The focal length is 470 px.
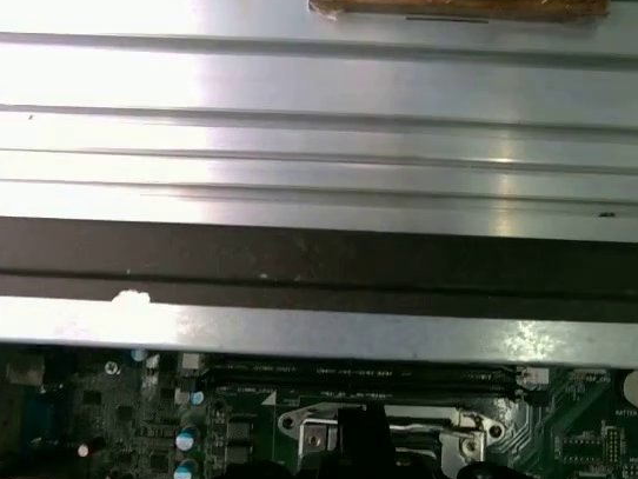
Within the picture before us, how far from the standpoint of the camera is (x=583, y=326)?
66mm

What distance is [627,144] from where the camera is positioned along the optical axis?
0.809ft

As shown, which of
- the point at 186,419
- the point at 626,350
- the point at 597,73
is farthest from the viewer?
the point at 597,73

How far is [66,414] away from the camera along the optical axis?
0.700 feet

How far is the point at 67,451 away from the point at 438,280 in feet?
0.696

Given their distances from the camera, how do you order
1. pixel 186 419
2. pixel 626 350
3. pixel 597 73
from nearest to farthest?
pixel 626 350
pixel 186 419
pixel 597 73

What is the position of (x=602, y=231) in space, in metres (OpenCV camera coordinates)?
(0.151, -0.004, 0.243)

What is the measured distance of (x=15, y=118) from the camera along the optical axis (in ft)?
0.837

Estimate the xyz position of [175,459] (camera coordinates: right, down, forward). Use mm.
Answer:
(-64, 99, 211)

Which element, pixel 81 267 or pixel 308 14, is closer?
pixel 81 267

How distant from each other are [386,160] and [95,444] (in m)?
0.195

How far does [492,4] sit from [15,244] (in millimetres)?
252

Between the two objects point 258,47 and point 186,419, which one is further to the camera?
point 258,47

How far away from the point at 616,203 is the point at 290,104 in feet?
0.604

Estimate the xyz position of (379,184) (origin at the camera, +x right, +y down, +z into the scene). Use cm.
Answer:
(3.3, -3.0, 25.0)

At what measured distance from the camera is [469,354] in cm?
6.6

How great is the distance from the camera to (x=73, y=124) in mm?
255

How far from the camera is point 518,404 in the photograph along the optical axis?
0.208 m

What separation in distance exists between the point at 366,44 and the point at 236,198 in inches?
4.25

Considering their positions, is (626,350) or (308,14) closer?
(626,350)

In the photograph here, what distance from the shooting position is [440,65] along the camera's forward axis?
249mm

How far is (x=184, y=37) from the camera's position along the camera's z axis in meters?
0.253

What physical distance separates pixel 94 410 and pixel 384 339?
0.196 metres
